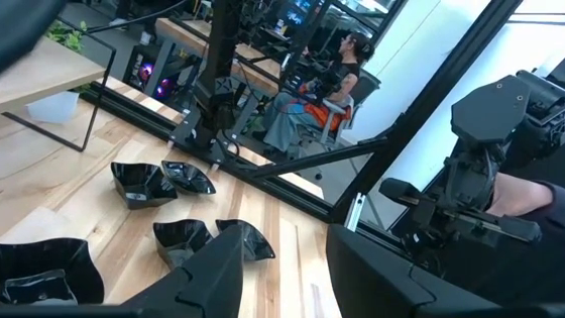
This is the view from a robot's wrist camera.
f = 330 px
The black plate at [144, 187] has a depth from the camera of 53.0 centimetres.
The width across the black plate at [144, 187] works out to 8.3 centimetres.
